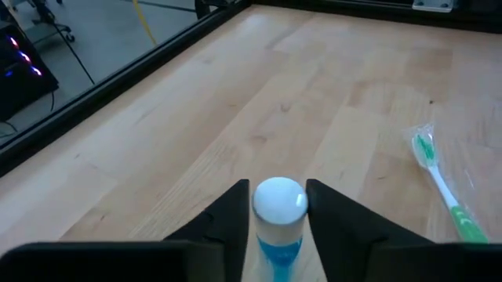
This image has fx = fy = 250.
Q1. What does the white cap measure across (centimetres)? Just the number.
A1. 2.0

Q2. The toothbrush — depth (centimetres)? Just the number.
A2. 16.9

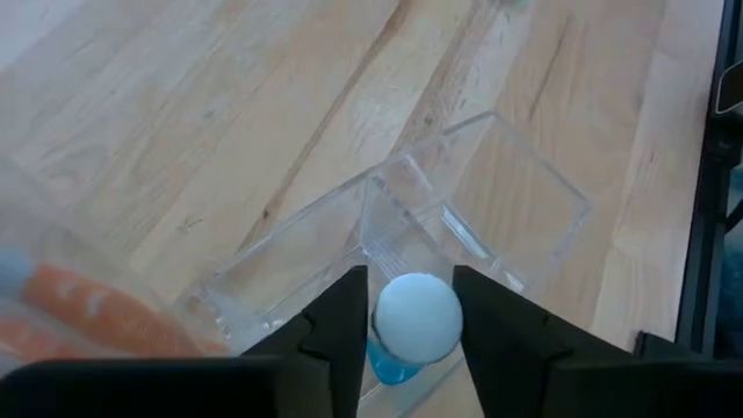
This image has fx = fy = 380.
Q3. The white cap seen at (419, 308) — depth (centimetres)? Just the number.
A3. 9.0

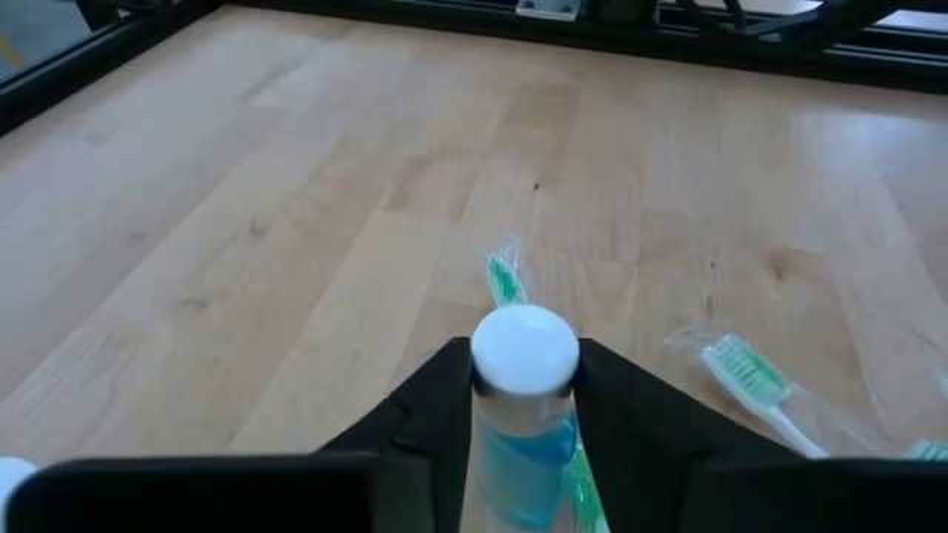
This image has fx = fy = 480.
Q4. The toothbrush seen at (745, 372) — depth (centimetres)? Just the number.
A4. 19.3

